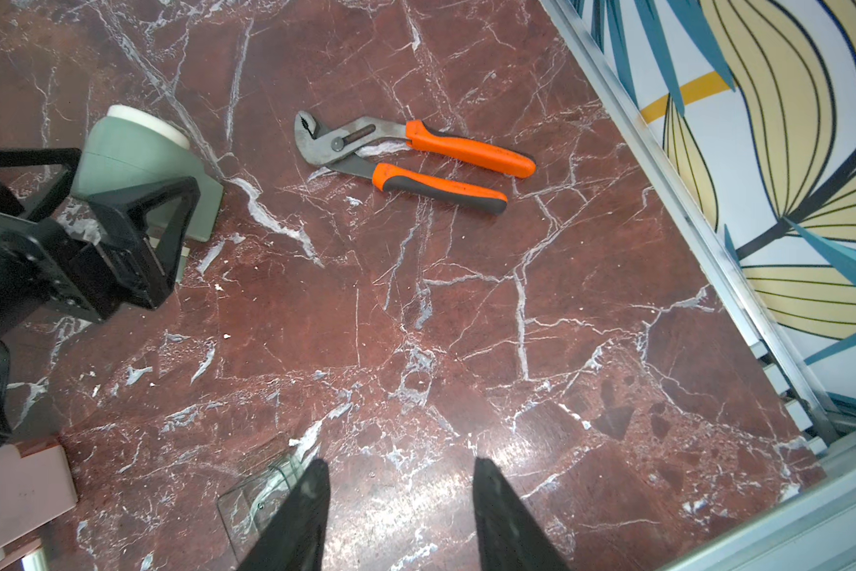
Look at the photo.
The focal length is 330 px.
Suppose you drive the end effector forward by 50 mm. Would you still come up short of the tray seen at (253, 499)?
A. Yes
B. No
A.
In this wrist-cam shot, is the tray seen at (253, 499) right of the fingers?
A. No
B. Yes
A.
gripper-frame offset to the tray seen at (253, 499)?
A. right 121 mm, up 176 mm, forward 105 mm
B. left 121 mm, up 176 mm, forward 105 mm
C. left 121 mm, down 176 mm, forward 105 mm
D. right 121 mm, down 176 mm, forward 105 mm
C.
